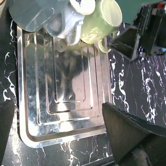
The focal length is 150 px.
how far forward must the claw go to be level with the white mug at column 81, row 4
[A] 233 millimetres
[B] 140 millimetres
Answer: [A]
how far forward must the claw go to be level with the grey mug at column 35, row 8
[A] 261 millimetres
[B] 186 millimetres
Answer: [B]
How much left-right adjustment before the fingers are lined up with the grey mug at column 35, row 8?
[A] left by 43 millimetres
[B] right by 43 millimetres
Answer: [A]
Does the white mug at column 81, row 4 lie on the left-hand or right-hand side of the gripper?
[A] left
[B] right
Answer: [B]
